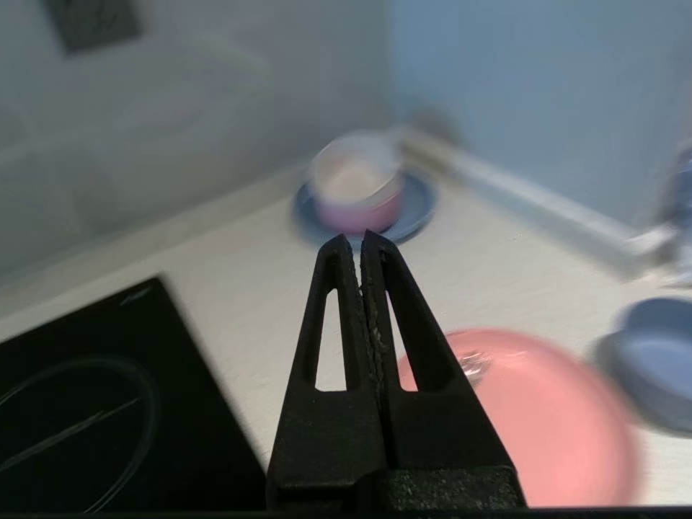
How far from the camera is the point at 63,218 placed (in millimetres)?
582

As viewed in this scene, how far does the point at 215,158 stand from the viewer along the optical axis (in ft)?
2.18

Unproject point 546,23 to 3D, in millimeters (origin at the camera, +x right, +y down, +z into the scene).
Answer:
(202, -239, 486)

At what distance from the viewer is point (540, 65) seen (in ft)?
1.69

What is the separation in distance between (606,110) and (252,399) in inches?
17.77

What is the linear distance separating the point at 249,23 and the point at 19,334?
48.1cm

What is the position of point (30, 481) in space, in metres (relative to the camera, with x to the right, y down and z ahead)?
(-0.281, 0.198, 0.394)

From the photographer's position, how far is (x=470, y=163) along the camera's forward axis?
0.67 metres

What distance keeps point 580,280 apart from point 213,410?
0.42 metres

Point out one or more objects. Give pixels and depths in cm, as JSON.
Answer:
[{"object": "black hob", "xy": [54, 411], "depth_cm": 45.0}]

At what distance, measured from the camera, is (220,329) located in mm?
527

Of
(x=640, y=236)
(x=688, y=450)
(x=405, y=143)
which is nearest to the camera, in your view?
(x=688, y=450)

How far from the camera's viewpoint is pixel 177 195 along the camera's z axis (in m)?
0.66

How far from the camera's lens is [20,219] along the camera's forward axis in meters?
0.55

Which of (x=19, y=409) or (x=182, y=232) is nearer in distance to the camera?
(x=19, y=409)

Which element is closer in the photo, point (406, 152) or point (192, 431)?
point (192, 431)

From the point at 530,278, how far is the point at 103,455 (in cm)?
47.8

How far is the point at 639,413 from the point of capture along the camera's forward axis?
0.41m
